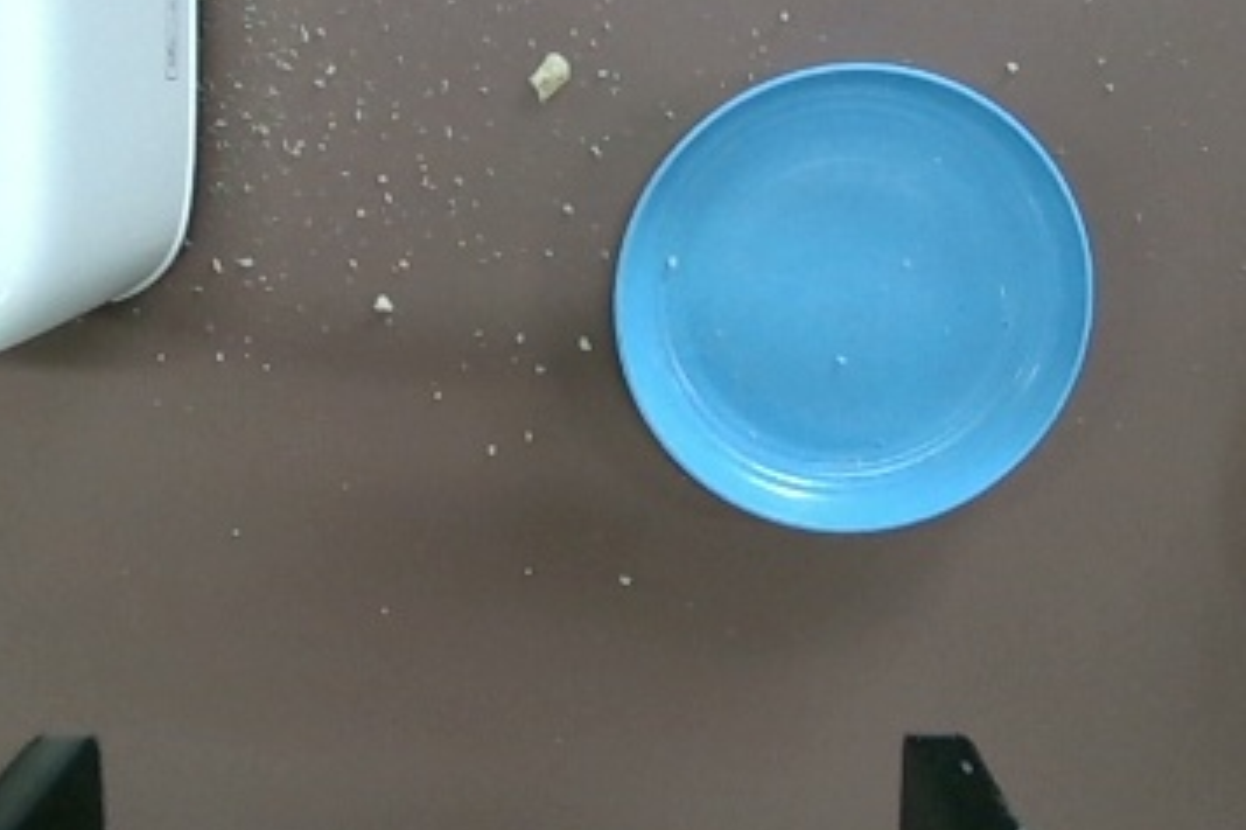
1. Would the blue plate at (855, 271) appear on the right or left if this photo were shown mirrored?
left
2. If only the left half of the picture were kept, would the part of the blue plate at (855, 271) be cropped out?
yes
